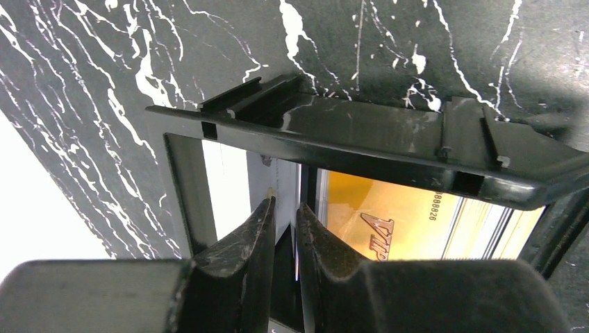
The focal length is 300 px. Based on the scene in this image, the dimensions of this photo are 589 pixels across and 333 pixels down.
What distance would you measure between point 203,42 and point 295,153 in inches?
5.10

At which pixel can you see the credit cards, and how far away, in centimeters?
(389, 216), 14.2 centimeters

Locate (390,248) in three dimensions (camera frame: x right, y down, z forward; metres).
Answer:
(0.051, 0.040, 0.151)

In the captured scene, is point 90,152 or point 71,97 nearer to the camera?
point 71,97

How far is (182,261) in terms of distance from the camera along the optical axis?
0.04 m

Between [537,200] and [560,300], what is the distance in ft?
0.47

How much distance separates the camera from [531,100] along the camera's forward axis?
0.13 m

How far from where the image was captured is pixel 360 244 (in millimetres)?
157

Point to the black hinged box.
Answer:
[362,139]

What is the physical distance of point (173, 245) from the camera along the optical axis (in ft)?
1.08

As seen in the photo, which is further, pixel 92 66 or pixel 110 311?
pixel 92 66

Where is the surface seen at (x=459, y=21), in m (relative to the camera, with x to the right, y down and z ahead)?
(0.074, -0.065, 0.130)

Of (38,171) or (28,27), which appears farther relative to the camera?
(38,171)

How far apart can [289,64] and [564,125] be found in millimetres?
134

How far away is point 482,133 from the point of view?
0.11 meters

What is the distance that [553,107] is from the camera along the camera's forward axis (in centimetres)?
13.0

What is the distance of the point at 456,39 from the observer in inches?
5.24

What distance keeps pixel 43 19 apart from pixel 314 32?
23.8cm

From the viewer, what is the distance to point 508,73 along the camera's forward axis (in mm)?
131
